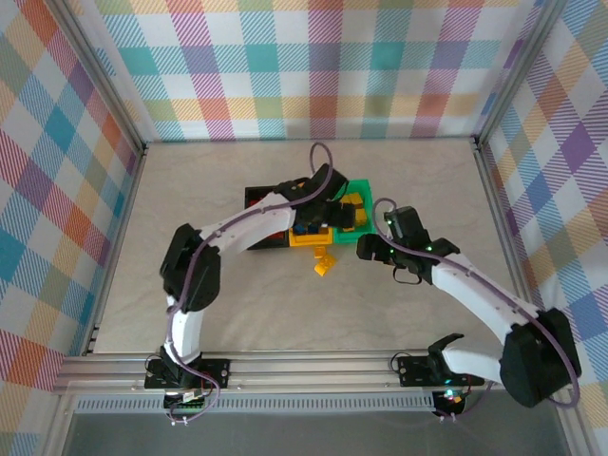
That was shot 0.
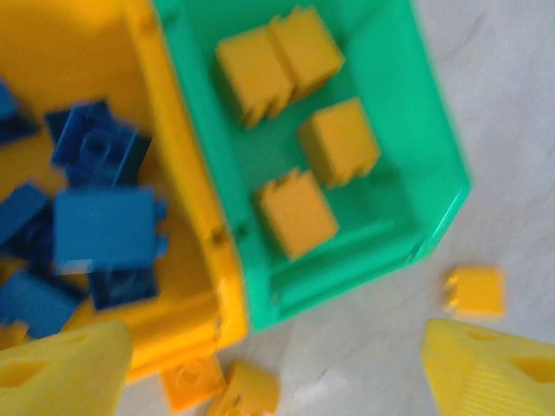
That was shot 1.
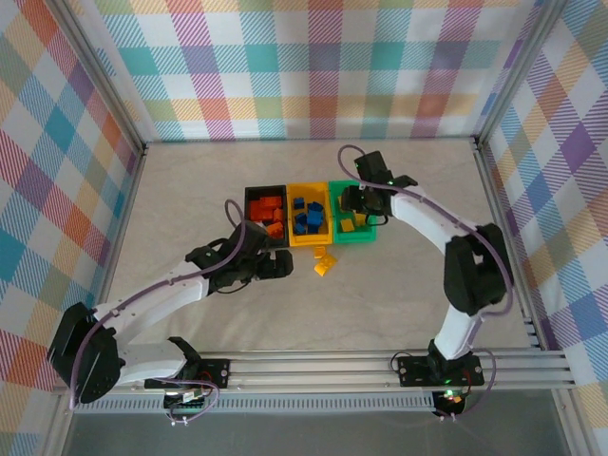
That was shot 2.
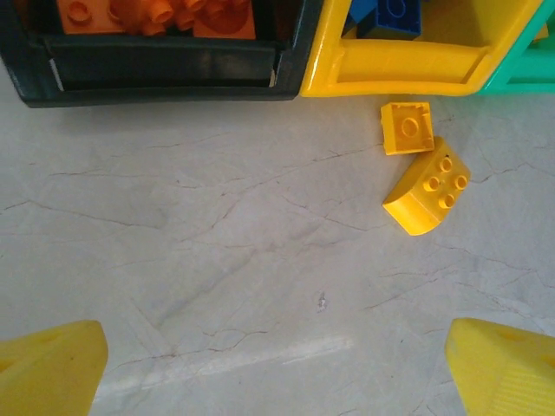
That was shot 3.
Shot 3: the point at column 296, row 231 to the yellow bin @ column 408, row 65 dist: 4.3 in
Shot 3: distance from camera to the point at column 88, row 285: 6.5 in
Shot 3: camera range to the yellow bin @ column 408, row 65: 7.0 in
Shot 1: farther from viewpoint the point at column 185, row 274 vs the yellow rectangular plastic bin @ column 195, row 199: the point at column 185, row 274
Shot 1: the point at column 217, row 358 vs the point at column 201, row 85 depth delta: 2.8 in
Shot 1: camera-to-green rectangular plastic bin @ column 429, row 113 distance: 6.5 in
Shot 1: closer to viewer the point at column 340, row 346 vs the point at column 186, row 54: the point at column 186, row 54
